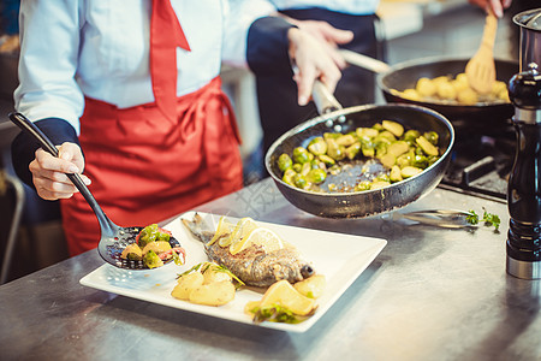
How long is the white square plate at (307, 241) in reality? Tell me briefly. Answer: The longest measurement of the white square plate at (307, 241) is around 0.41 metres.
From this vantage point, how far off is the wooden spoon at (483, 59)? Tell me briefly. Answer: The camera sees the wooden spoon at (483, 59) at a depth of 1.75 metres.
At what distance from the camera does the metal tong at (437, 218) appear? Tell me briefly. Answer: The metal tong at (437, 218) is at a depth of 1.44 metres.
